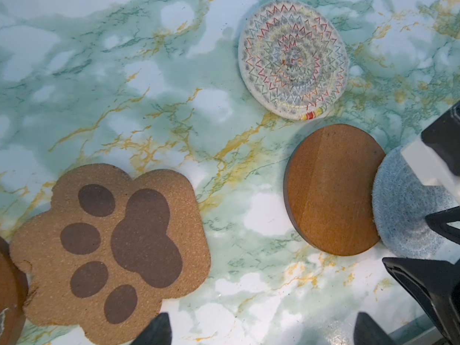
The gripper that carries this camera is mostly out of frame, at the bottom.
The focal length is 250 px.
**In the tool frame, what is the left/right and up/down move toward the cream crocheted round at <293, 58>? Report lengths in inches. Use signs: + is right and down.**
+1.3, -3.2

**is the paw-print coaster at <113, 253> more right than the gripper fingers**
No

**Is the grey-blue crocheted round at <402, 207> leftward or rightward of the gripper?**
right

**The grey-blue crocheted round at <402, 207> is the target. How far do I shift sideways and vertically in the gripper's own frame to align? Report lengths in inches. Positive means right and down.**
+5.3, +1.3

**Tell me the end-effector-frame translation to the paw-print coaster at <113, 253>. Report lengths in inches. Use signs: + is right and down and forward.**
-4.1, +1.3, +3.0

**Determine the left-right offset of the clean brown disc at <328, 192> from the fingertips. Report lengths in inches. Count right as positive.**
+2.4

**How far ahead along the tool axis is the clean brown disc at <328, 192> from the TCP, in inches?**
5.2

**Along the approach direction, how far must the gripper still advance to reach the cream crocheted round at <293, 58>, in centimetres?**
19.0

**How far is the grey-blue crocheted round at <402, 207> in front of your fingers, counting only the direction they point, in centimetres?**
13.5

